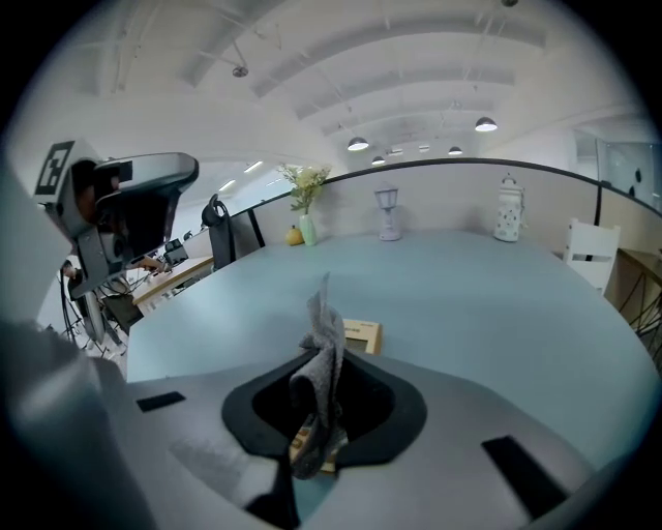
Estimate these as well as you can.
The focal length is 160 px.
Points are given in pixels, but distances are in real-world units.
Point 393,214 lies at a distance from point 222,258 of about 95.5 cm.
The estimated depth of point 207,348 from the camera is 20.1 cm.
In the depth comparison of point 443,145 and point 222,258, the closer one is point 222,258.
Point 263,181 lies at roughly 475.9 cm from the camera.
